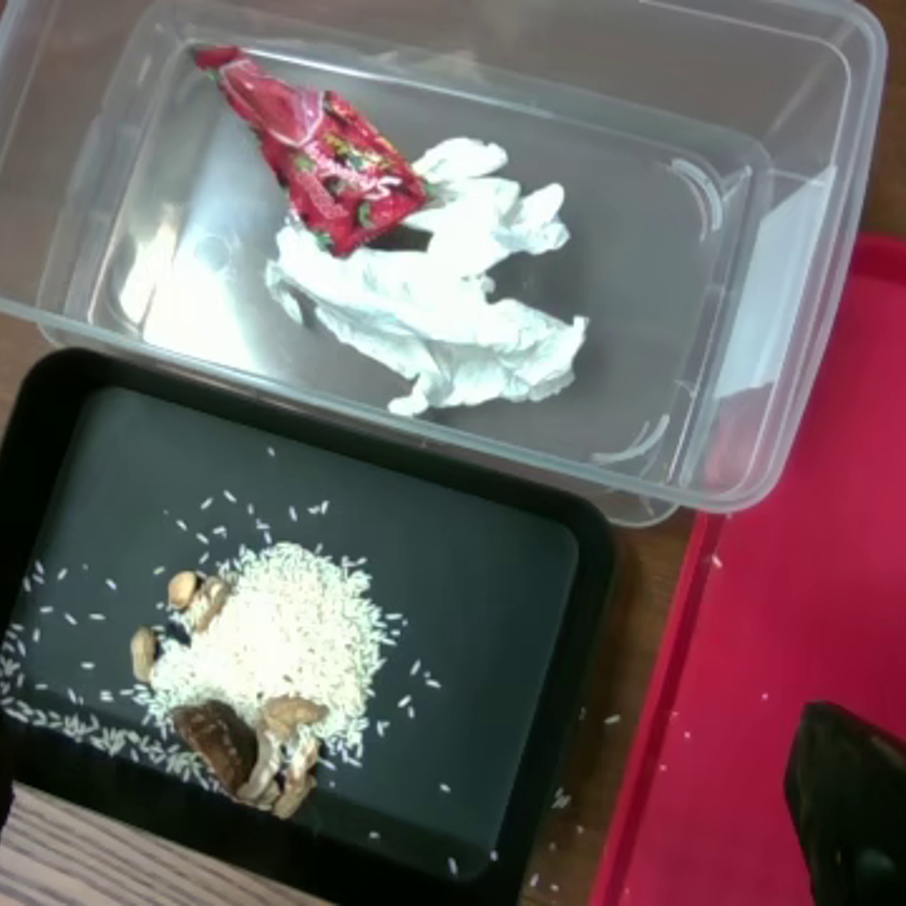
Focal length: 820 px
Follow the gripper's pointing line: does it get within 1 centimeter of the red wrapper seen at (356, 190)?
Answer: no
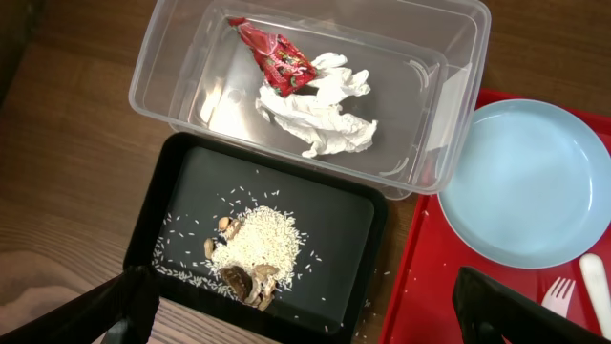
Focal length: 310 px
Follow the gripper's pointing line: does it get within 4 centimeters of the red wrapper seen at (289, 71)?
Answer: yes
